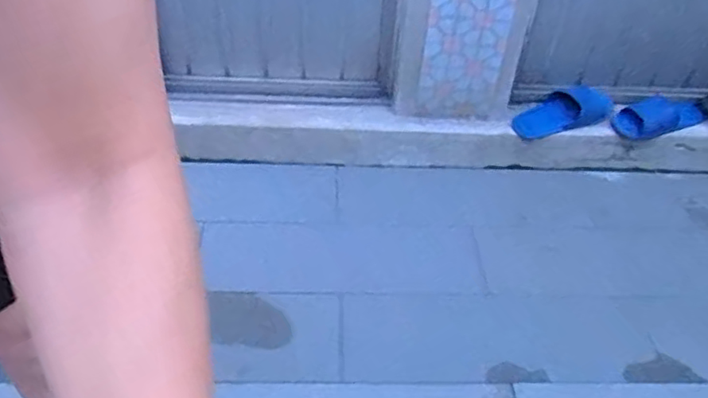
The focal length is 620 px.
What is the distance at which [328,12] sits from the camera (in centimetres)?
147.5

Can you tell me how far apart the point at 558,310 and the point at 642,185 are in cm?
53.7

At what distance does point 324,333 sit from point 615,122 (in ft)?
3.144

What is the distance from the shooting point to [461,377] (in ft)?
3.991

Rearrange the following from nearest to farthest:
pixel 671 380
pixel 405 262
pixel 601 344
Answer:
pixel 671 380
pixel 601 344
pixel 405 262

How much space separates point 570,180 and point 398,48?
59.2cm

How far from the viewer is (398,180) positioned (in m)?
1.627

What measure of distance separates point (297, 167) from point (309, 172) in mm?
35

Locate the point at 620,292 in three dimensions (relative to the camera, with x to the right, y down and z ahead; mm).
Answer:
(621, 218, 1439)

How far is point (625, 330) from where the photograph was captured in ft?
4.161

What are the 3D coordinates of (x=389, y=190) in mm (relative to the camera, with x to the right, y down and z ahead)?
(93, -22, 1616)

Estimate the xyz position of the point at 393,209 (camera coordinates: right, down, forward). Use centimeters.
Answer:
(10.1, 2.8, 158.7)

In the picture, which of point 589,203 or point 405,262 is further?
point 589,203

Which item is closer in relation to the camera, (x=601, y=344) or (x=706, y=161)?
(x=601, y=344)

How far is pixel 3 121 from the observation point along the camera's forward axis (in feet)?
0.751

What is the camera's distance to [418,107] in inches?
61.78

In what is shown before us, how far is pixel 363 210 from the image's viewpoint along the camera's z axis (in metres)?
1.576

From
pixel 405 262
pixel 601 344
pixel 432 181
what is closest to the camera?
pixel 601 344

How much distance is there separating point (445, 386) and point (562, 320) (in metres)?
0.324

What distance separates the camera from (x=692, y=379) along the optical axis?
3.786ft

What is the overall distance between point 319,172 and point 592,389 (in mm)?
820

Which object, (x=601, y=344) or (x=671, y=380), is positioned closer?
(x=671, y=380)

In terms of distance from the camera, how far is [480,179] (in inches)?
64.58
